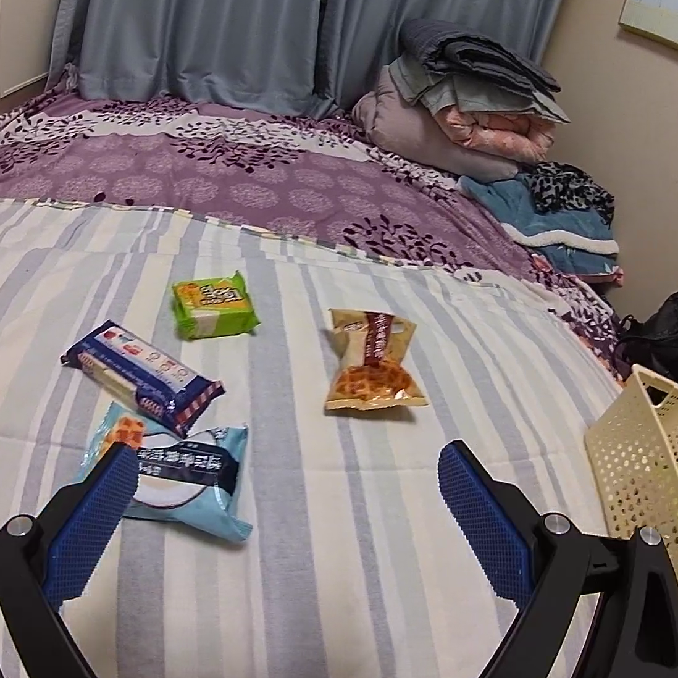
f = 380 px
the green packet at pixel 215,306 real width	7.0 cm
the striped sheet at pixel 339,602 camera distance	18.8 cm
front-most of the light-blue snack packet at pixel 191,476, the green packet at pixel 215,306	The light-blue snack packet
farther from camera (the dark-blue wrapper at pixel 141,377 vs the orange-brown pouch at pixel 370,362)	The orange-brown pouch
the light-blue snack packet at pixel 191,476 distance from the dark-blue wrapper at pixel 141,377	8.9 cm
